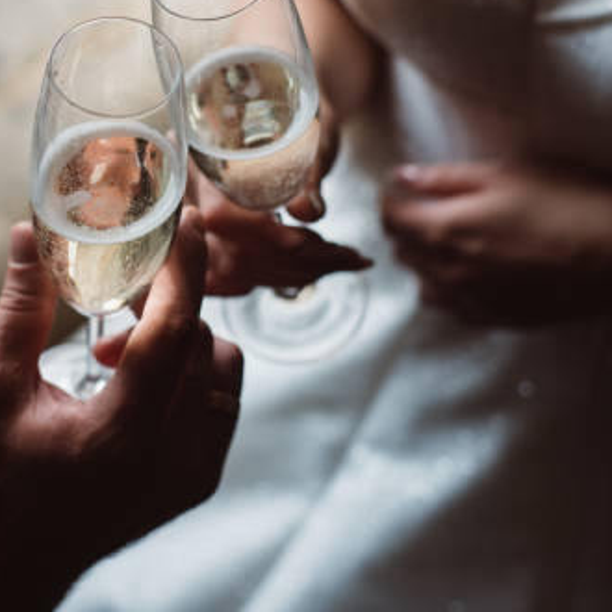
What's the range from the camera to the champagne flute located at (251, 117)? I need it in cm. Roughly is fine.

52 centimeters

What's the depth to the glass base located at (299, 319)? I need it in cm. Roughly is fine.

65 centimeters

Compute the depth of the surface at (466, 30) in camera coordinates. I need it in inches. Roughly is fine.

23 inches

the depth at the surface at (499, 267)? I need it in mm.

614 millimeters

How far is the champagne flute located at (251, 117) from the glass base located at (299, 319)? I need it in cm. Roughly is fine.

16 centimeters

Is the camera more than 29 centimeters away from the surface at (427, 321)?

yes

